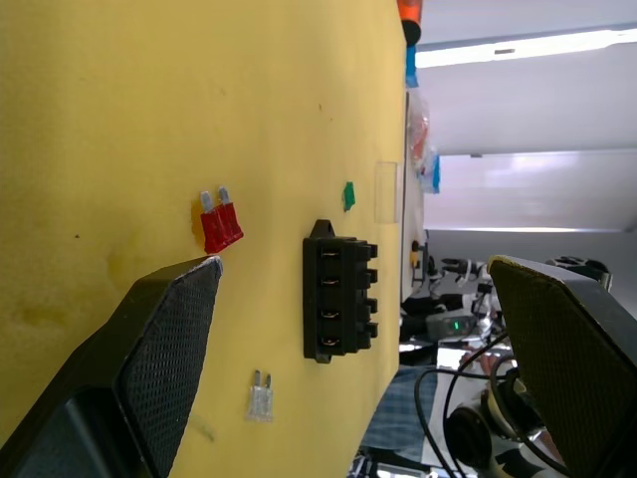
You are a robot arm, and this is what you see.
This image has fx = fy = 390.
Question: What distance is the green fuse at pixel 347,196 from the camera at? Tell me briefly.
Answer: The distance from the camera to the green fuse at pixel 347,196 is 10.9 inches.

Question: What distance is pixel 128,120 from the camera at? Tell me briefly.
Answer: The distance from the camera to pixel 128,120 is 3.5 inches.

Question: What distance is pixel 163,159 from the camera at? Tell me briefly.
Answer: The distance from the camera to pixel 163,159 is 3.9 inches.

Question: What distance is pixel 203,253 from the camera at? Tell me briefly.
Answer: The distance from the camera to pixel 203,253 is 4.5 inches.

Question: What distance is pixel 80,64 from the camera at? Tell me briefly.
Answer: The distance from the camera to pixel 80,64 is 3.0 inches.

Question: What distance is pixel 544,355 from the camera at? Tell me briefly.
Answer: The distance from the camera to pixel 544,355 is 3.0 inches.

